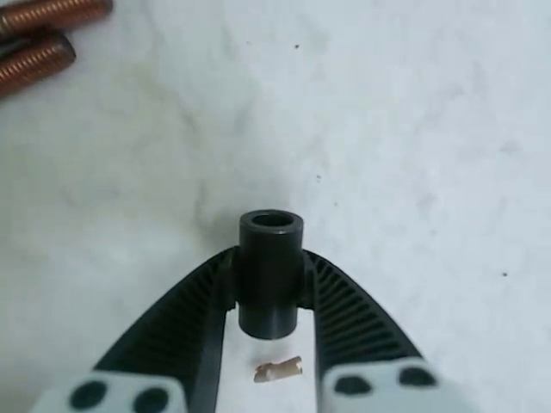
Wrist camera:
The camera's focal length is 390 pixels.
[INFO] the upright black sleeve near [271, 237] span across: 21 mm.
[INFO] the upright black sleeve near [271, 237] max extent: 41 mm.
